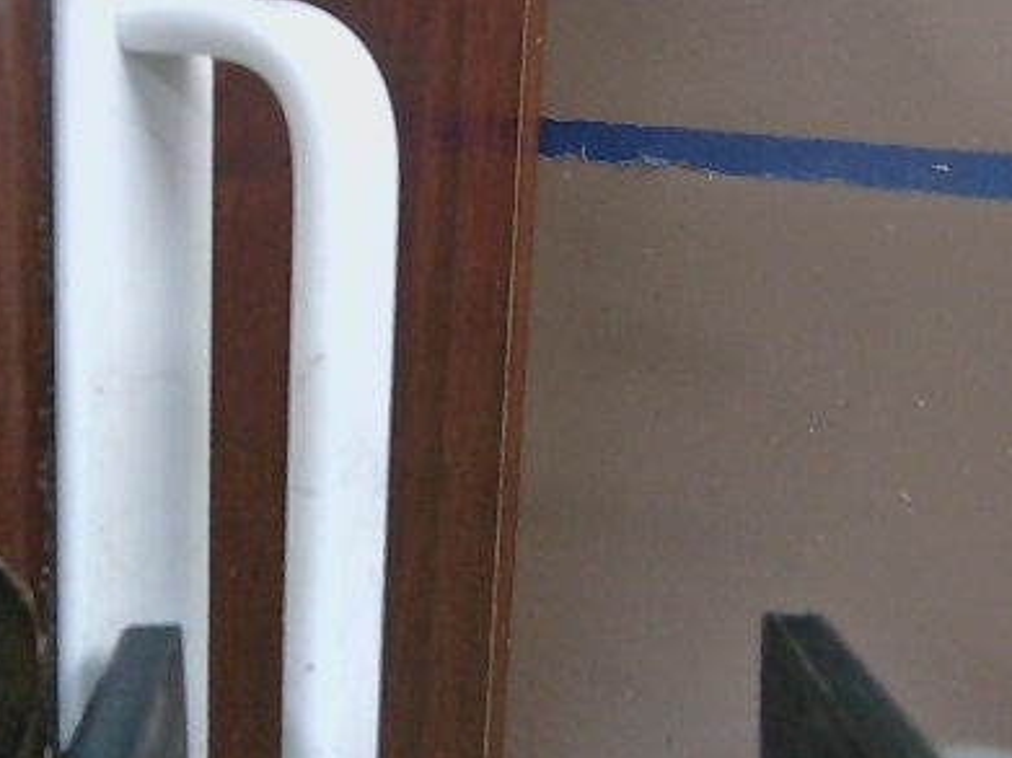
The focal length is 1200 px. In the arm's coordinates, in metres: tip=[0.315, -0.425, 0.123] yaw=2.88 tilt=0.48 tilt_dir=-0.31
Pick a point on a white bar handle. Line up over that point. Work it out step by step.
White bar handle: at (146, 24)
Going straight down, the gripper lands at: (467, 661)
Gap right in the image ~ -0.023 m
Gap up in the image ~ 0.083 m
Image right, in the arm's axes = (cos(yaw), sin(yaw)) = (cos(2.88), sin(2.88)) = (-0.966, 0.259)
Image up, in the arm's axes = (-sin(yaw), cos(yaw)) = (-0.259, -0.966)
Move = gap right * image right + gap up * image up = -0.023 * (-0.966, 0.259) + 0.083 * (-0.259, -0.966) = (0.001, -0.086) m
Target = tip + move = (0.315, -0.425) + (0.001, -0.086) = (0.316, -0.511) m
Distance to move = sqrt(0.001**2 + (-0.086)**2) = 0.086 m
Lined up to begin with (within 0.02 m)? 0.086 >= 0.02, so no
